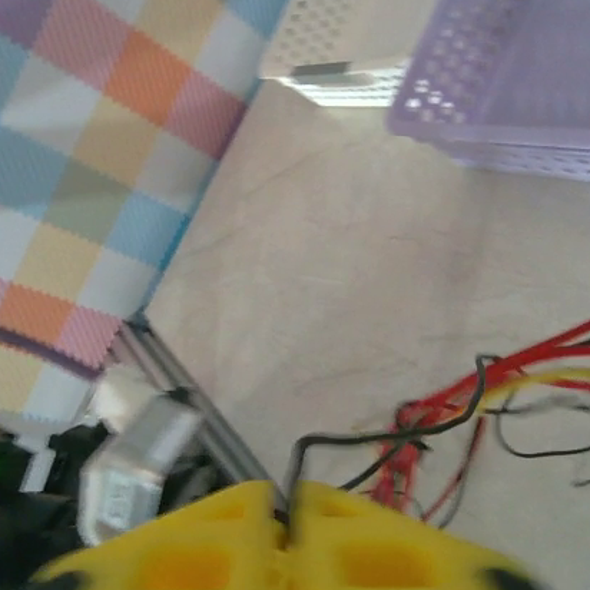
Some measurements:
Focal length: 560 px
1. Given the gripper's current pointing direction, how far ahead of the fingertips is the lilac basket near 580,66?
35.1 centimeters forward.
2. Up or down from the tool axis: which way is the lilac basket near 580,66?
Shift up.
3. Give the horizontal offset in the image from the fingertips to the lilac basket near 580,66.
21.0 centimeters right, roughly.
